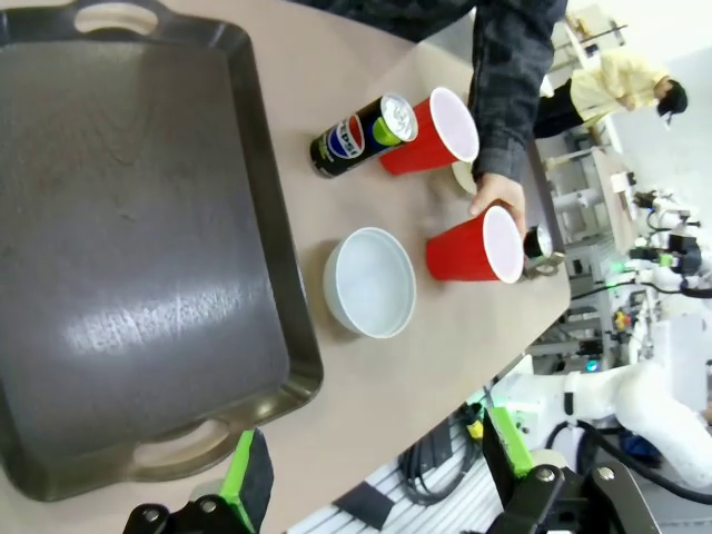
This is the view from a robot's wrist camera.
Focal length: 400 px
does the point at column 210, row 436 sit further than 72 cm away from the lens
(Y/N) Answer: N.
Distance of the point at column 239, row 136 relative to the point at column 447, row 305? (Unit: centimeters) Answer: Approximately 38.4 cm.
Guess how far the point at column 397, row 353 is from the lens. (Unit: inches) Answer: About 20.0 in from the camera.
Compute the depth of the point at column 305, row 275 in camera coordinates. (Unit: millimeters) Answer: It's 424 mm away.
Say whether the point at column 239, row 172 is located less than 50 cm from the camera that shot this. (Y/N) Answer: Y.
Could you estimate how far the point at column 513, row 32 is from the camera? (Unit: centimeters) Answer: Estimated at 51.8 cm.
